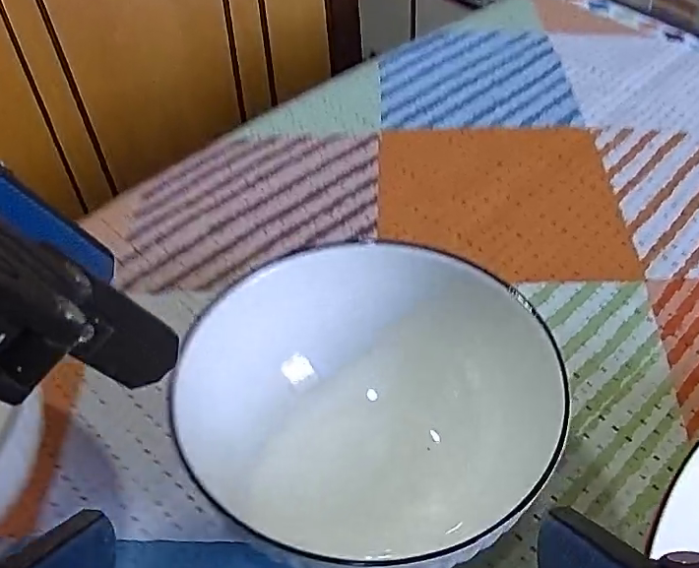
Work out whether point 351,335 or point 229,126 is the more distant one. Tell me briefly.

Looks like point 229,126.

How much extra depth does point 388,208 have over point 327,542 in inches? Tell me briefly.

About 5.1 in further away.

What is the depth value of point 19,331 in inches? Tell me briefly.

4.0 in, roughly.

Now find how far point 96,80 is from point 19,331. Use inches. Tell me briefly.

About 19.0 in apart.

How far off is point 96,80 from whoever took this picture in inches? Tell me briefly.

20.9 in.

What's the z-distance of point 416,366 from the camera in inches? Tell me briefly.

Approximately 9.9 in.

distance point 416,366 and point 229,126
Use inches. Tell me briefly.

Roughly 17.0 in in a straight line.

